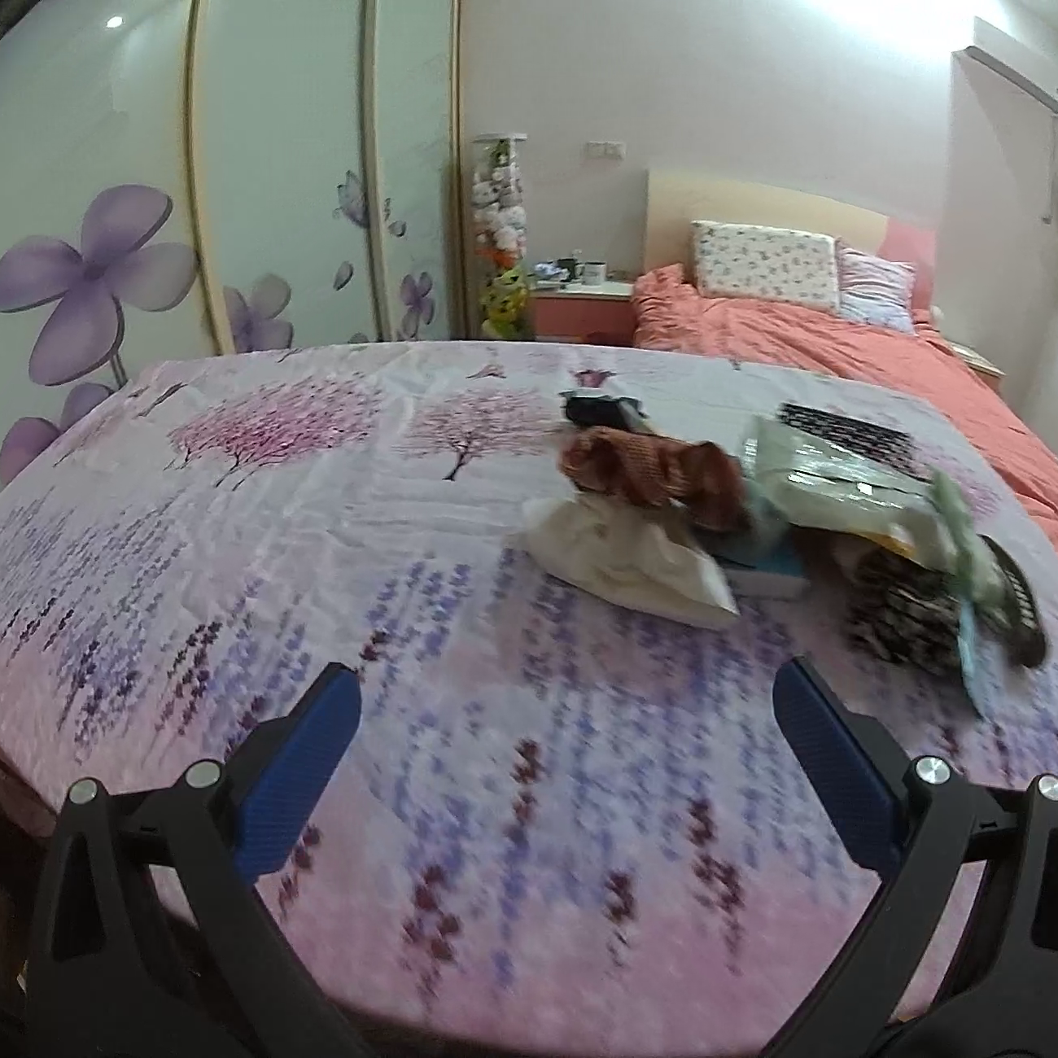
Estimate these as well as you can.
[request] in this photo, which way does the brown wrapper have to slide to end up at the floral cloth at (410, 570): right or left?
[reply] left
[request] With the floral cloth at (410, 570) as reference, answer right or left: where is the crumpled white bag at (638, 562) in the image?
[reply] right
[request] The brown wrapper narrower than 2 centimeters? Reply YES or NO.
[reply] NO
